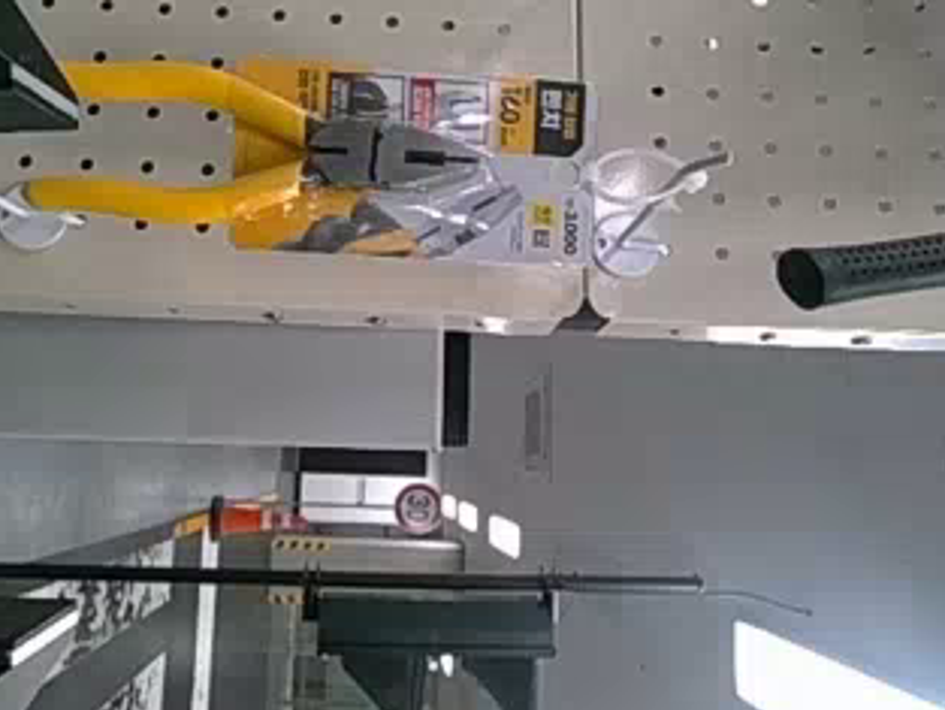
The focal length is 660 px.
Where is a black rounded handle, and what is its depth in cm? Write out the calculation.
Location: (834, 276)
Opposite edges: (903, 239), (909, 290)
Span in pixels = sqrt((909 - 903)**2 + (290 - 239)**2) = 51 px
Physical span ~ 1.9 cm
Distance from the camera = focal length * physical span / span in pixels = 660 * 1.9 / 51 = 24.6 cm
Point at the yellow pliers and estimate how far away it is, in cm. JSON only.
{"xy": [345, 155], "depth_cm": 22.9}
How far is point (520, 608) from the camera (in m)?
2.011
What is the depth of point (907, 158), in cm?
33.8
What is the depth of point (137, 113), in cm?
32.0
